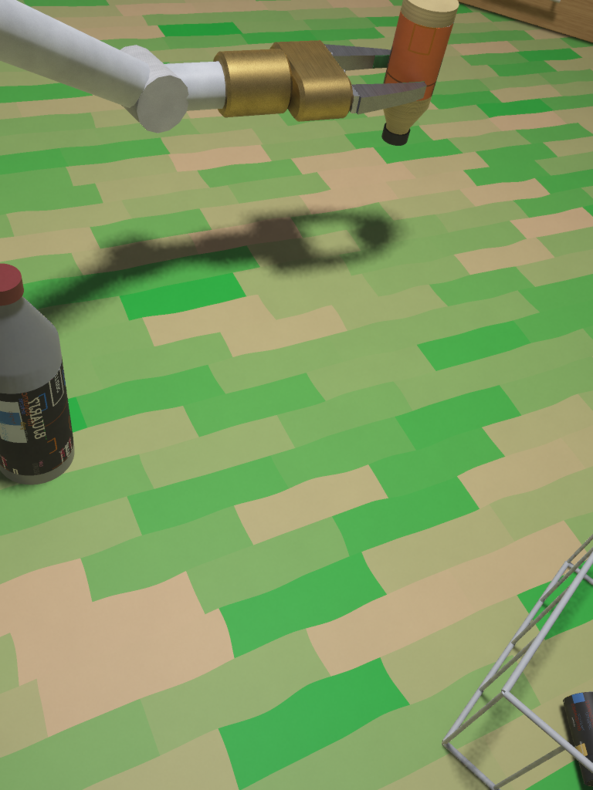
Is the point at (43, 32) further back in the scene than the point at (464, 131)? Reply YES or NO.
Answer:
NO
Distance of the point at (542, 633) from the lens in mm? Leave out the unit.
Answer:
484
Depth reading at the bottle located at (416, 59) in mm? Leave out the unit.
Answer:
710
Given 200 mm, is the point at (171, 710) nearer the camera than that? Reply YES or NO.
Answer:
NO
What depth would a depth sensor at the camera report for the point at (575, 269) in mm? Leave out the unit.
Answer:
979
